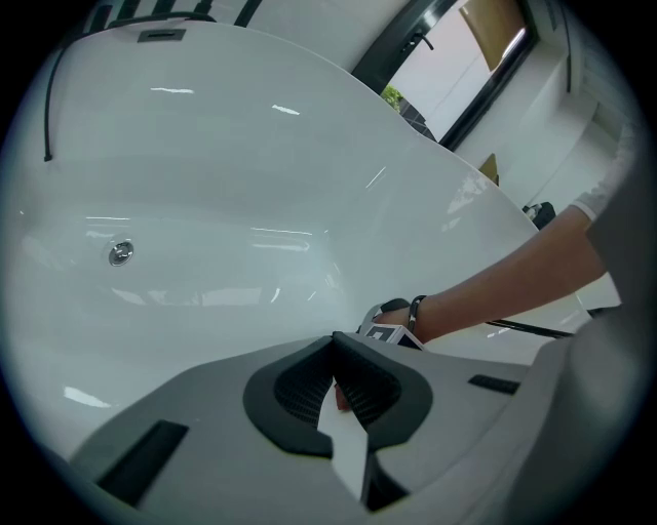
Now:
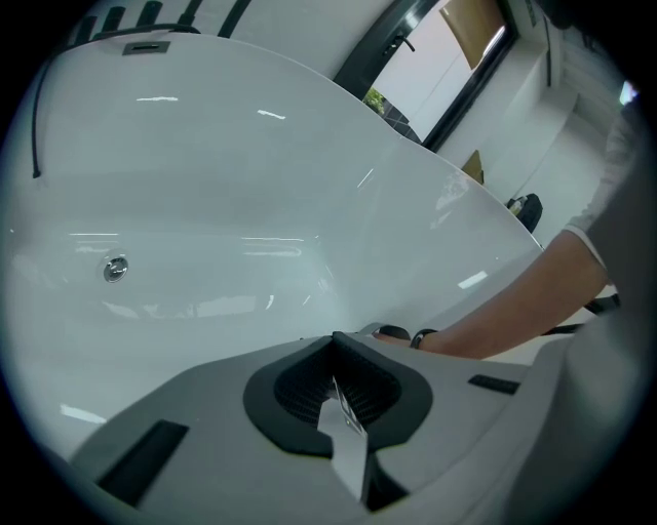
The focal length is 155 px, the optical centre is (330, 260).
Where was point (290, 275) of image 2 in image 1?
[296, 269]
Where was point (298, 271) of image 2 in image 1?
[305, 265]
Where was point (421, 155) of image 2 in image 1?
[437, 153]
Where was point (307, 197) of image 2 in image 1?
[318, 192]
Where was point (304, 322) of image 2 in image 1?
[307, 317]
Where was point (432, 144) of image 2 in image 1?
[448, 144]
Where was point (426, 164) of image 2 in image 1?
[442, 163]
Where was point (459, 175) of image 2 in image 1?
[475, 176]
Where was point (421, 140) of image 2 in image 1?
[437, 140]
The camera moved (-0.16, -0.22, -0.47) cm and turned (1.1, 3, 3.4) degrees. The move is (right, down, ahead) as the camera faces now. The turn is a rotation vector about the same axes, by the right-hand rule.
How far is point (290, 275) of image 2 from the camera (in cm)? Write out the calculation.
Same point in image 1: (296, 269)
Lens distortion: small
Without the rotation = (296, 269) rotated by (-1.1, -3, -3.4) degrees = (288, 274)
Disparity in x = 288 − 290 = -2 px, too small to triangulate
Estimated depth ≈ 40.0 cm
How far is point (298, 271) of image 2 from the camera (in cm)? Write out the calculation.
Same point in image 1: (305, 265)
Lens distortion: small
Without the rotation = (305, 265) rotated by (-1.1, -3, -3.4) degrees = (297, 270)
Disparity in x = 297 − 298 = -1 px, too small to triangulate
Estimated depth ≈ 41.6 cm
